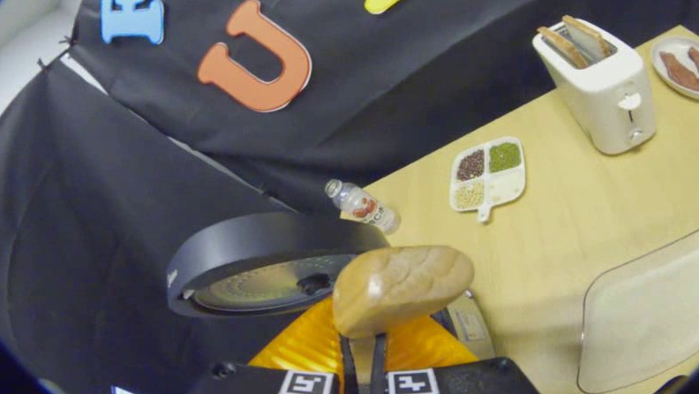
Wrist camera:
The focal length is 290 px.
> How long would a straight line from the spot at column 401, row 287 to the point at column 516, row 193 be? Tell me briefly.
approx 0.443 metres
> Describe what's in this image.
A gripper with orange fingers holds a bread-like item near a table with a white toaster, a divided dish of grains or beans, a bottle and a clear tray, with dark fabric and colorful letters behind.
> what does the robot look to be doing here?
gripping a piece of bread
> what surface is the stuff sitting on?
a light wood tabletop
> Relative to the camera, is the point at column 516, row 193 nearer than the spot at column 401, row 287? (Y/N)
N
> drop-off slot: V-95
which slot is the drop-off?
The drop-off slot is V-95.
